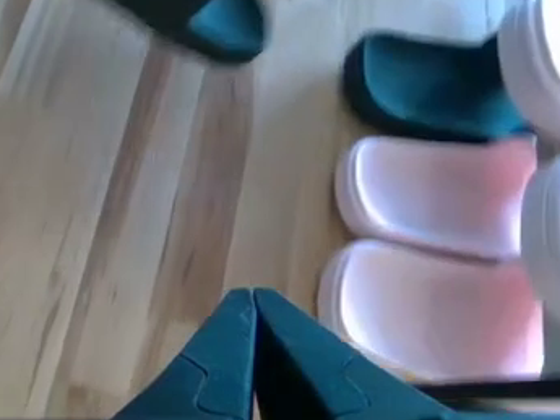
(1) Estimate the real-world distance between pixel x=77, y=184 and pixel x=21, y=18.
Solution: 12.8 centimeters
(2) Estimate the real-world distance between pixel x=356, y=119 and pixel x=322, y=227.
Solution: 9.9 centimeters
(3) Estimate the real-world distance between pixel x=198, y=373 and pixel x=33, y=415.
Solution: 26.0 centimeters
(4) Let me know the depth of pixel x=484, y=305.
Solution: 38.2 centimeters
(5) the depth at pixel x=77, y=184?
Solution: 32.3 centimeters
(6) Give me the range from the camera to pixel x=198, y=373.
Solution: 6.8 centimeters
